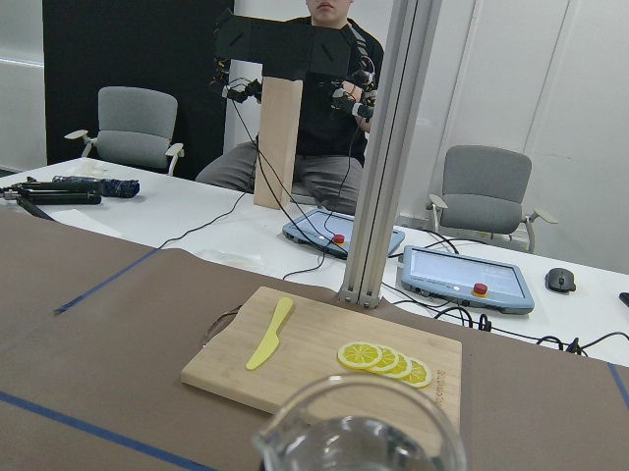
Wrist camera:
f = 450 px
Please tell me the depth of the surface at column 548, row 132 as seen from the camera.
~234.7 cm
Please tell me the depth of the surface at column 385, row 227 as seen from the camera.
~70.2 cm
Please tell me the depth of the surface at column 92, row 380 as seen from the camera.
~54.2 cm
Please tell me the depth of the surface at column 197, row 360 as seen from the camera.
~56.8 cm
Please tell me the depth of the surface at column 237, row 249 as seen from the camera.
~114.8 cm
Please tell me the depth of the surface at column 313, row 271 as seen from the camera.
~108.5 cm
